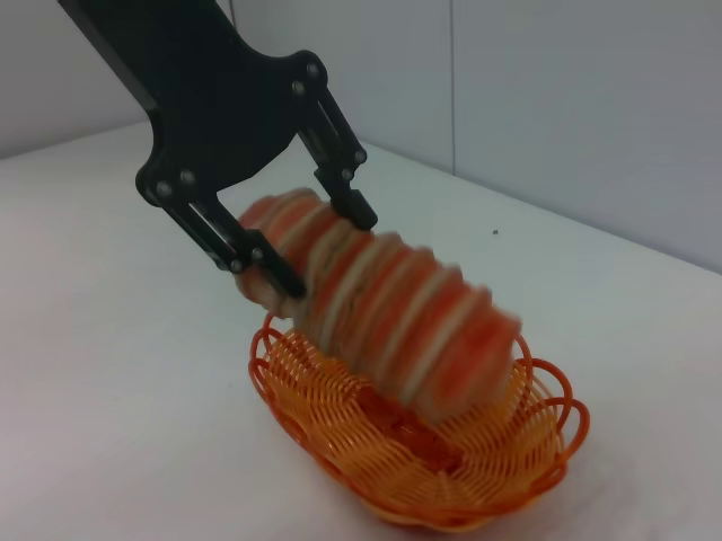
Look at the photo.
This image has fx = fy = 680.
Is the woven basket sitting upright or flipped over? Upright
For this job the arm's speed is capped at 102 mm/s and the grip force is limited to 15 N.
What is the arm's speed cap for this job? The arm's speed is capped at 102 mm/s.
Compare the point at x=352, y=122 with the basket near x=423, y=462: which one is closer to the camera? The basket near x=423, y=462, I think.
The point at x=202, y=418 is how far from the camera? About 38.6cm.
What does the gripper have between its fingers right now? A striped orange-and-beige object
How far back from the lens is the point at x=368, y=117? 75.7cm, roughly.
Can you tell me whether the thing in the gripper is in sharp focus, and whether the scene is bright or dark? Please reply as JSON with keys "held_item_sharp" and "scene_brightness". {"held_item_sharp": false, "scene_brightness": "bright"}
